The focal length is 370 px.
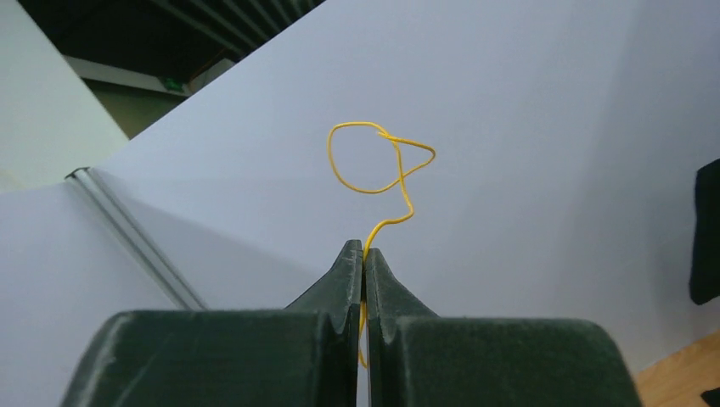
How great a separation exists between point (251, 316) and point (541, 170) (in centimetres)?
70.8

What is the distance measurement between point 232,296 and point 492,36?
2.153 feet

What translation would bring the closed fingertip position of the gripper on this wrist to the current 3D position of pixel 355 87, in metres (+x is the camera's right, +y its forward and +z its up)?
(-0.018, 0.469, 0.221)

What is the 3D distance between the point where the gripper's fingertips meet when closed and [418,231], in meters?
0.536

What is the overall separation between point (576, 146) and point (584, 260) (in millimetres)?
221

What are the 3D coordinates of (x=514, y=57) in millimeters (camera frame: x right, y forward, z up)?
(251, 616, 254)

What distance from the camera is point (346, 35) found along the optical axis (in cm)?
60.2

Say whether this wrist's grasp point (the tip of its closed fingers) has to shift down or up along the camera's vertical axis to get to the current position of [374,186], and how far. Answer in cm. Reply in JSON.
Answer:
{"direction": "up", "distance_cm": 5.6}

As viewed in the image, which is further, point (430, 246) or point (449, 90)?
point (430, 246)

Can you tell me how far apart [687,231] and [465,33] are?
564 mm

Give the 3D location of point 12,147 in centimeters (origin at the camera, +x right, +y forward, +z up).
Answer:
(-80.4, 82.3, 13.7)

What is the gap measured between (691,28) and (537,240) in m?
0.435

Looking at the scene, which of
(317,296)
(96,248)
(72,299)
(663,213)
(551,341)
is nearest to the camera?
(551,341)

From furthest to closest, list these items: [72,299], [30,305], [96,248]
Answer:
[96,248]
[72,299]
[30,305]

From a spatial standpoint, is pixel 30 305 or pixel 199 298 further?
pixel 199 298

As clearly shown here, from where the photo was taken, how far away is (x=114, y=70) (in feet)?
7.966

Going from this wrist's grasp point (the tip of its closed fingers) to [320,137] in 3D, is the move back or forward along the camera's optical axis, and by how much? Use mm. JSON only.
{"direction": "forward", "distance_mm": 485}

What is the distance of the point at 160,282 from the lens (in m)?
0.646

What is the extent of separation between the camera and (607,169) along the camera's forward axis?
2.166ft

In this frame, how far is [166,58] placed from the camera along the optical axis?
2777 mm

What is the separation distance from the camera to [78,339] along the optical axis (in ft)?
1.582

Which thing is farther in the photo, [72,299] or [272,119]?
[272,119]

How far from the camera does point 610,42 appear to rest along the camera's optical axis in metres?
0.614

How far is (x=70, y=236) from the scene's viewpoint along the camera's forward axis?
548mm

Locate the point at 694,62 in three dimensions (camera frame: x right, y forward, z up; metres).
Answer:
(0.564, 0.624, 0.250)

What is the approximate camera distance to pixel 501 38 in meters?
0.610

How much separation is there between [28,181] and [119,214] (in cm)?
37.6
